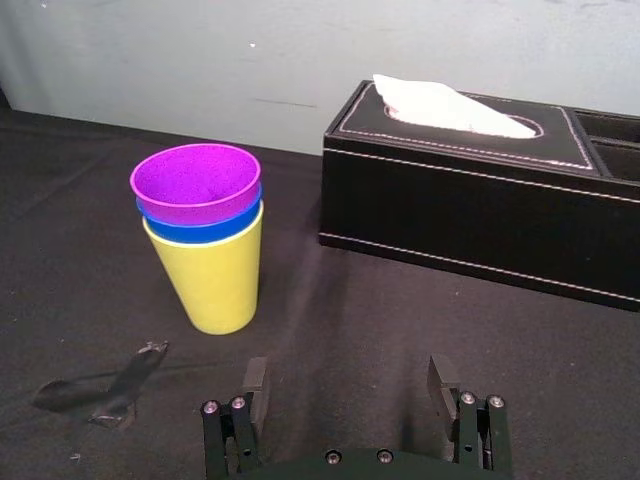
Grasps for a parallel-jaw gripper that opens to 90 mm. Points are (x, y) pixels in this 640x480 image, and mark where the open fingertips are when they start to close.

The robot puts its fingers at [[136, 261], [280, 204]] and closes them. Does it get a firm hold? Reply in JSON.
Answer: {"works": true}

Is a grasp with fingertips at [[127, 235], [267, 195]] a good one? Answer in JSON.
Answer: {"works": true}

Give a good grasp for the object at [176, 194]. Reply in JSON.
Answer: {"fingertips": [[122, 232], [281, 206]]}

